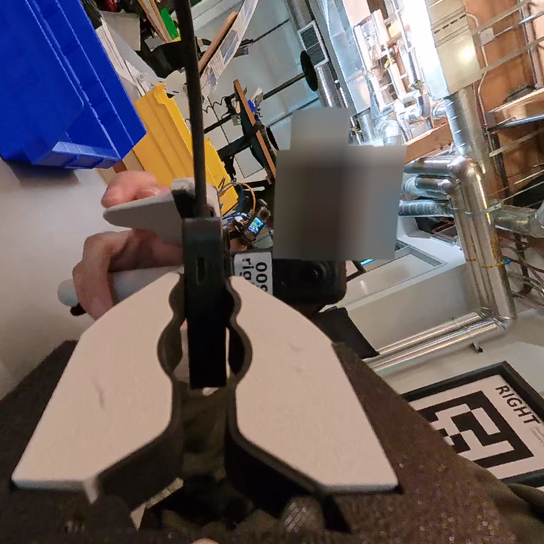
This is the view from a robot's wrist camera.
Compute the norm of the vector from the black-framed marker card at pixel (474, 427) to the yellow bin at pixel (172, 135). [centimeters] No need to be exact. 80 centimeters.
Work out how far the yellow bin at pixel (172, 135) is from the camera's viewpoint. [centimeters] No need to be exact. 74 centimeters.
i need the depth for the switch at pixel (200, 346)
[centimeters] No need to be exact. 12 centimeters.
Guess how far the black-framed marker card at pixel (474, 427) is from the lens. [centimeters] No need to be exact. 75 centimeters.
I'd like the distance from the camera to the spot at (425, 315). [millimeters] 4410 millimeters.
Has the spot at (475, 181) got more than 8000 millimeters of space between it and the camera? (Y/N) N.
